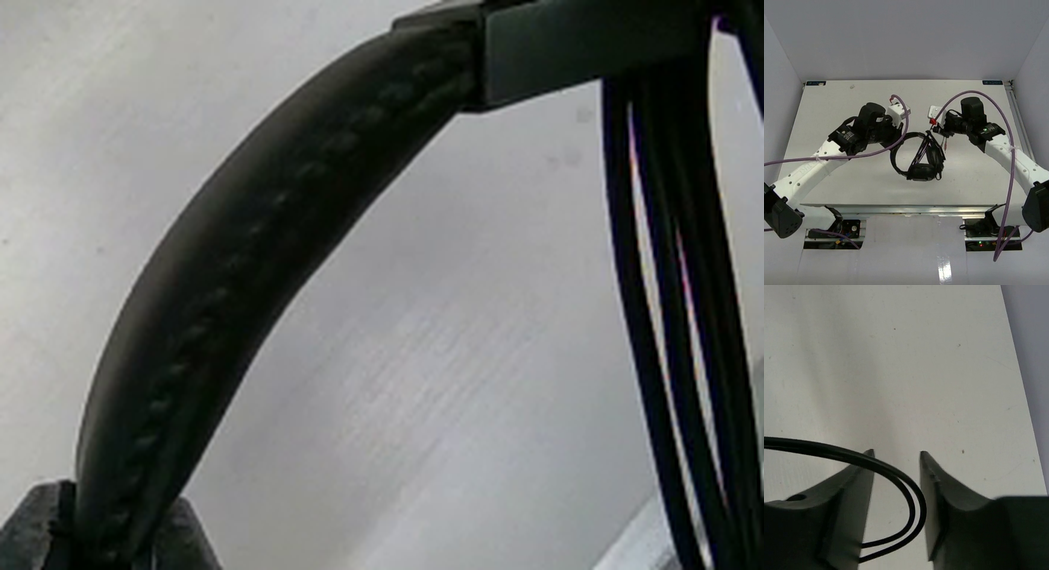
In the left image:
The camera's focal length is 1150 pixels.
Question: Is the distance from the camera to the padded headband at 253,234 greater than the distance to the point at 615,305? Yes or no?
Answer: no

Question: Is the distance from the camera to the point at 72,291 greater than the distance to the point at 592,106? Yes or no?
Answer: no

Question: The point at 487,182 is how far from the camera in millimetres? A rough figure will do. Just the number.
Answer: 415

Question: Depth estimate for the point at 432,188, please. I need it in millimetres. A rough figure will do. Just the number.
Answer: 408

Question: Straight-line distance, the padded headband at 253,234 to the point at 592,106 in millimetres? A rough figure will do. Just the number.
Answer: 331

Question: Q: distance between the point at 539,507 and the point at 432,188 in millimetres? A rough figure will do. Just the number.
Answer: 116

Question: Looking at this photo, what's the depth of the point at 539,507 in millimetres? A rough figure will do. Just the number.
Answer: 408

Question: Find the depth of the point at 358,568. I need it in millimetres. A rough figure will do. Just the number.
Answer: 383

